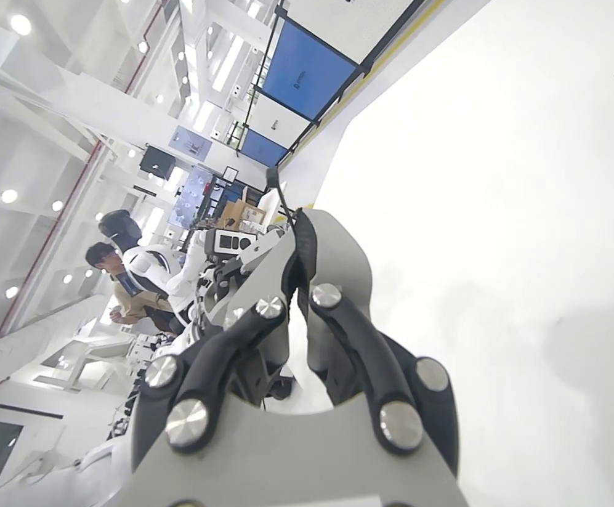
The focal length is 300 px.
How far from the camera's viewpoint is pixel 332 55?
278.5 centimetres

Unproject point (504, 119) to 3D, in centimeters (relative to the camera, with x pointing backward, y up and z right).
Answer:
(-26.3, 13.3, 19.5)

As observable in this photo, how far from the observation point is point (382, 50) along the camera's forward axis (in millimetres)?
2553

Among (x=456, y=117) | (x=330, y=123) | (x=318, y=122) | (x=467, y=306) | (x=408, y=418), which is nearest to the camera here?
(x=408, y=418)

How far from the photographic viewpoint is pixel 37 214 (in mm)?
4713

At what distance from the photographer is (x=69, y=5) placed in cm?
363.8

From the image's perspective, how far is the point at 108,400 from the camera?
5.151 metres

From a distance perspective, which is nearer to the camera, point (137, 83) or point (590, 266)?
point (590, 266)

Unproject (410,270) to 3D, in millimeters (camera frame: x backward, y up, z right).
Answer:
(-307, -15, 116)

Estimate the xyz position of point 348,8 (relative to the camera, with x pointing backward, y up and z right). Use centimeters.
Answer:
(-227.2, 218.2, 38.7)

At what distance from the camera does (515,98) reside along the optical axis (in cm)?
25.8

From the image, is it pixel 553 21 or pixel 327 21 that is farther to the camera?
pixel 327 21

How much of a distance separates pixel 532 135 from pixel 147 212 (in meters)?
6.373

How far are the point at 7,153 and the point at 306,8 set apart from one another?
187.00 inches

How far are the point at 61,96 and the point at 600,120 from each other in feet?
16.985

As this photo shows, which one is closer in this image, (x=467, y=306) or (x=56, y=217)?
(x=467, y=306)

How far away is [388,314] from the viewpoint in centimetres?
31.3

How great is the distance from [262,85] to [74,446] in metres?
6.491

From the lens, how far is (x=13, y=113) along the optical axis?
369.7 centimetres

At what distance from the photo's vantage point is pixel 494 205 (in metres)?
0.241

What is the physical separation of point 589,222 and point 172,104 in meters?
6.908

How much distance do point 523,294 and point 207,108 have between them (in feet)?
21.879

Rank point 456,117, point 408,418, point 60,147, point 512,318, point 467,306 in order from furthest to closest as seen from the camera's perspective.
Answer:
point 60,147 → point 456,117 → point 467,306 → point 512,318 → point 408,418
